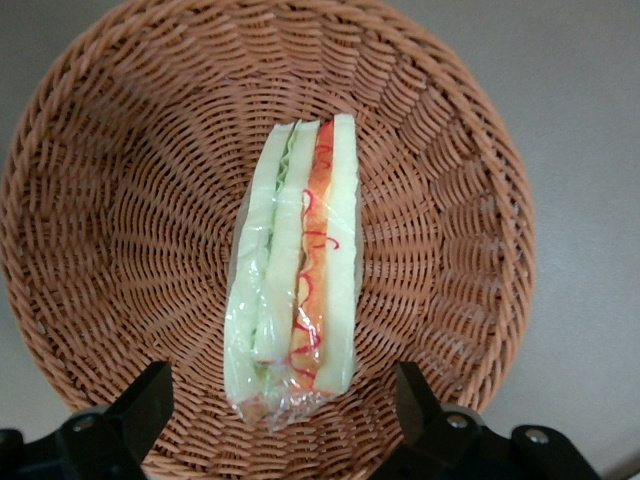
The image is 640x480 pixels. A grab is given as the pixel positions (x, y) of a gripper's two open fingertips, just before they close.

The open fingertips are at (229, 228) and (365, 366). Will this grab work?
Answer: Yes

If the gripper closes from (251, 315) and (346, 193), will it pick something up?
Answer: No

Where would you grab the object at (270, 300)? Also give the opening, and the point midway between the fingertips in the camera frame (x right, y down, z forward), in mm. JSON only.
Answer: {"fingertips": [[217, 265], [383, 269]], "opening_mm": 76, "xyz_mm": [-11, 10, 175]}

